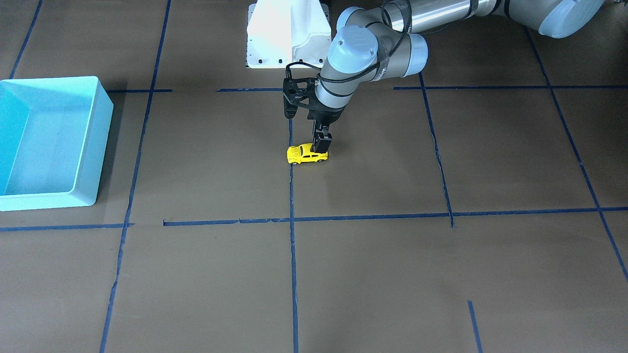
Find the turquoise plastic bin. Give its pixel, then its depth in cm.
(55, 133), 89.6 cm
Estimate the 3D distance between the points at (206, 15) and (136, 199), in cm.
64.3
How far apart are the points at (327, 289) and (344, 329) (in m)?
0.092
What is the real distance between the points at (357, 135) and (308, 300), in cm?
45.4
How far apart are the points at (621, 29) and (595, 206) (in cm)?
72.7
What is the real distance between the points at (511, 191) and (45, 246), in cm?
114.9
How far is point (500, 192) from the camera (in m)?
0.885
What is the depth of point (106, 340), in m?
0.708
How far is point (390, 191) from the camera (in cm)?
87.7
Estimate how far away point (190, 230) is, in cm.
81.4
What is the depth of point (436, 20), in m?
0.743
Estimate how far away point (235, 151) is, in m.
0.901
